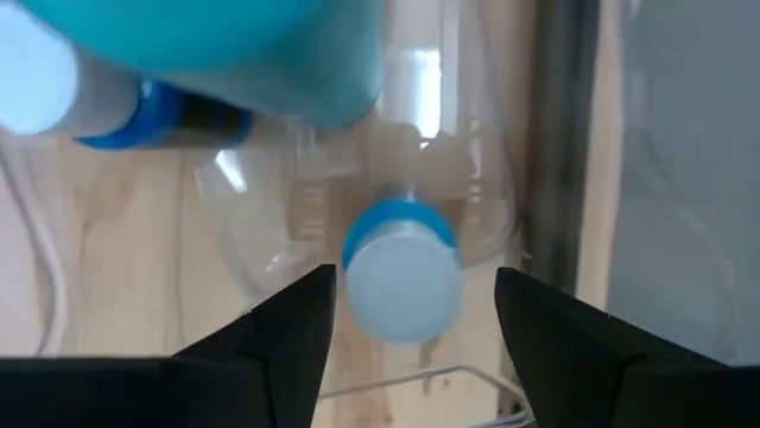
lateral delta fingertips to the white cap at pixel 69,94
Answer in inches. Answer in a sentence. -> That's 3.0in left.
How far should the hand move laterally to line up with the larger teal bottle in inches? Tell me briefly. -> Maybe 1.5in left.
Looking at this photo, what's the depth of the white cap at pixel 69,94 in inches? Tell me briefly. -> 3.1in.
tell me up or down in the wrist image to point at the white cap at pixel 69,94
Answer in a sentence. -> I'd say up.
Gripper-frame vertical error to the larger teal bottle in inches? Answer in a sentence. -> Go 2.4in up.
